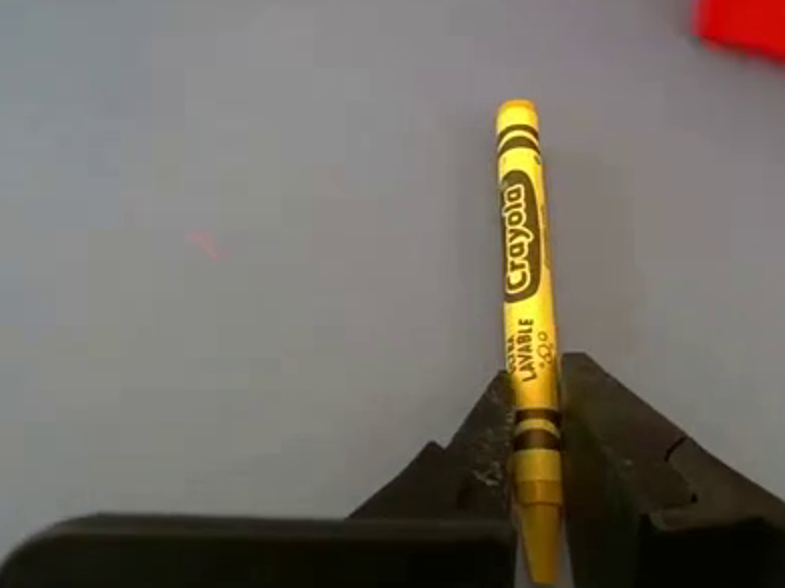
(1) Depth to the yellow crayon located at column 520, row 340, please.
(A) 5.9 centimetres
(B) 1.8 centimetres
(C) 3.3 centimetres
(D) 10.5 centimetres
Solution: (D) 10.5 centimetres
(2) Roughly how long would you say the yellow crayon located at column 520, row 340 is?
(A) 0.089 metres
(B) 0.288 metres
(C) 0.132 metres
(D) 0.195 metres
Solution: (A) 0.089 metres
